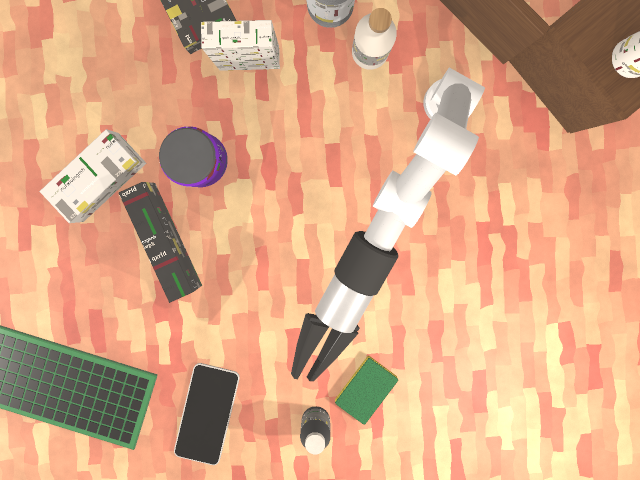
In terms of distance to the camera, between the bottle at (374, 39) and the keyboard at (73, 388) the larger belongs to the keyboard.
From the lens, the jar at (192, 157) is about 116 cm away.
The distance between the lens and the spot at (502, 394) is 132 cm.
